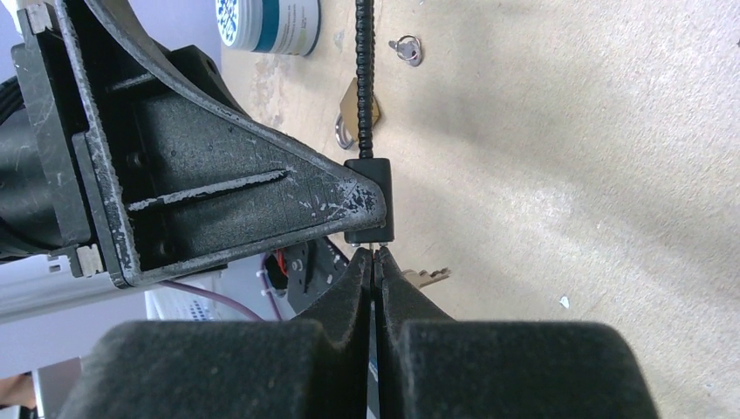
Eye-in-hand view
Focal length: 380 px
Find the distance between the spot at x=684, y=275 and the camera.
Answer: Somewhere near 144 mm.
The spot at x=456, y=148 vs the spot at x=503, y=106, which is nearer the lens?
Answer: That would be the spot at x=503, y=106.
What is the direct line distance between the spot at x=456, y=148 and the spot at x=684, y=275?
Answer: They're about 125 mm apart.
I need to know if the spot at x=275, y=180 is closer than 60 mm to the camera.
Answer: No.
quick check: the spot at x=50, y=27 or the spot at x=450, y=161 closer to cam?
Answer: Going with the spot at x=50, y=27.
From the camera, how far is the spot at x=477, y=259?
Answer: About 226 mm.
